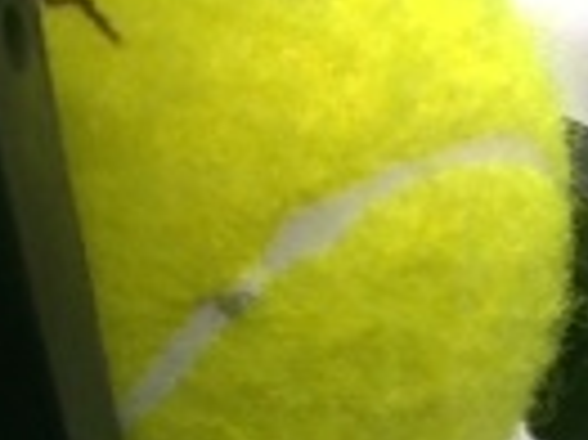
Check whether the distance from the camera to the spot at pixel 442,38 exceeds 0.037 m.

Yep

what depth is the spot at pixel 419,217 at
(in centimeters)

Close to 6.0 cm.

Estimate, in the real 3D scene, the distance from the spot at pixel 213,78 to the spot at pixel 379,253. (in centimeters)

It comes to 1.4 cm.

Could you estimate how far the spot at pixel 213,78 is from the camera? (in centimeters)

The spot at pixel 213,78 sits about 5.5 cm away.

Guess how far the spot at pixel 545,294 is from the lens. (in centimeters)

About 7.2 cm.

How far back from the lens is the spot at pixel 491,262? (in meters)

About 0.065 m.

